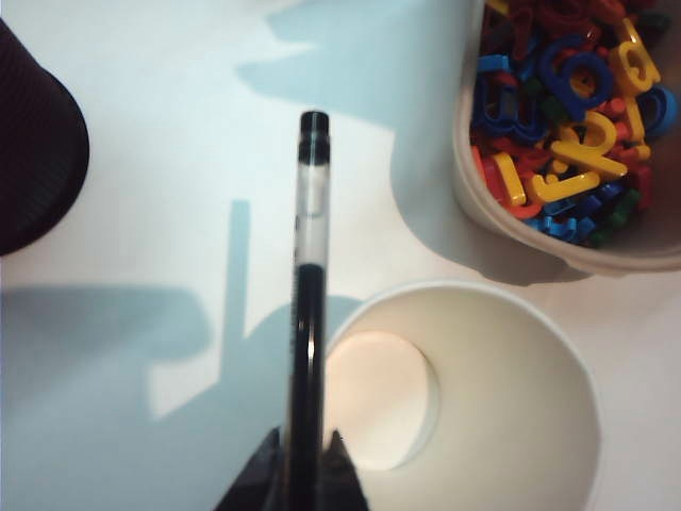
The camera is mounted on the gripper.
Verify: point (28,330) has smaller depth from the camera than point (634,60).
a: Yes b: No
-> a
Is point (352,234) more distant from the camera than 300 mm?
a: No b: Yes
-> a
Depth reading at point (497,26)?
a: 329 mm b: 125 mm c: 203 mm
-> c
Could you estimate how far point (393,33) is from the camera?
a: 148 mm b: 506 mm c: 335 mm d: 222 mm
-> d
